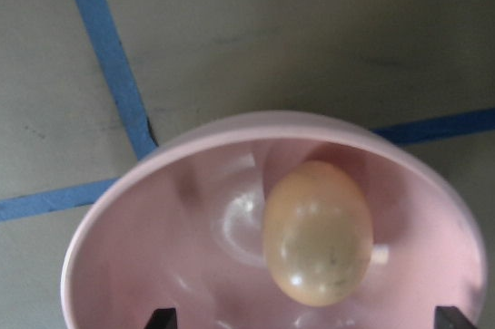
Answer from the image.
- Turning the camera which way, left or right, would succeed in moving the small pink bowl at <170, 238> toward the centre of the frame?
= left
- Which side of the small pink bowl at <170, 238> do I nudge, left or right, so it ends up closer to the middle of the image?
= left
